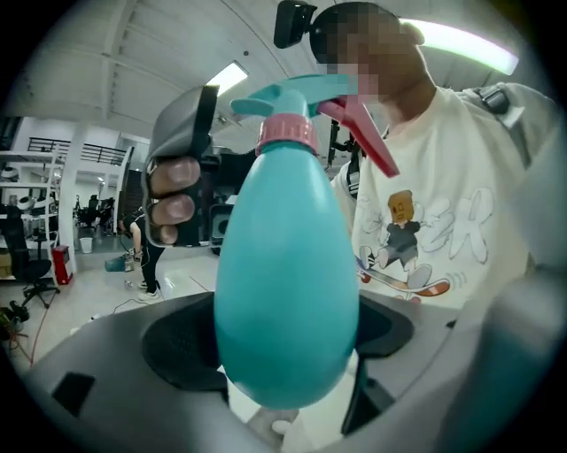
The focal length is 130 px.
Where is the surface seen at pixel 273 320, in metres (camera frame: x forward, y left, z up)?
(0.056, 0.004, -0.044)

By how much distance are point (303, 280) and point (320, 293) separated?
1.1 centimetres

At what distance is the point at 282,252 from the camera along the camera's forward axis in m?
0.060

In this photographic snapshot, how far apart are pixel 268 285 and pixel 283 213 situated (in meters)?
0.035

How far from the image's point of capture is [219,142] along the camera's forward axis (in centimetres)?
269.1

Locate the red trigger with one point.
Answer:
(368, 137)

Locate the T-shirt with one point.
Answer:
[442, 221]

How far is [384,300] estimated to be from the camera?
0.213ft

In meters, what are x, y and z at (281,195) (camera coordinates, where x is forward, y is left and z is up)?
(0.068, 0.001, 0.016)

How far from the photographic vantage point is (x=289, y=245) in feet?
0.200

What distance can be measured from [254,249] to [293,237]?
2.0cm

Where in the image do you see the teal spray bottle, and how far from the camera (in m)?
(288, 284), 0.058 m

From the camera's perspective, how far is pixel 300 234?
0.204 ft

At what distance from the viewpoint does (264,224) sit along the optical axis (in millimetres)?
65

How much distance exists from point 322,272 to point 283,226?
0.029 m

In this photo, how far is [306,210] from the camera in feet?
0.216

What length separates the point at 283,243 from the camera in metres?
0.061
